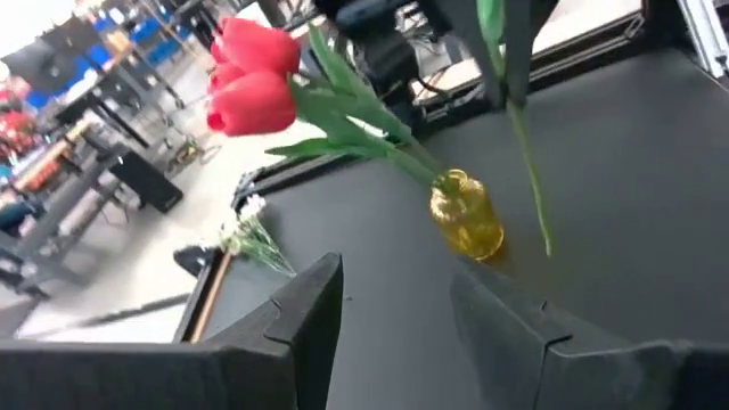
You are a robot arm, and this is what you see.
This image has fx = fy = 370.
Question: camera view, up or down, to get the fingers pointed at the red tulip located at 252,106
Answer: up

Question: Give me the range from the camera to the red tulip located at 252,106.
Answer: ~18.0 cm

Question: how far is the vase in front of gripper along the direction its pointing
Answer: ~23.9 cm

Question: What's the horizontal offset of the vase from the tool tip in this view?
Answer: right: 8.0 cm

Question: I need to line up with the red tulip located at 252,106. How far sideways?
Answer: left: 6.6 cm

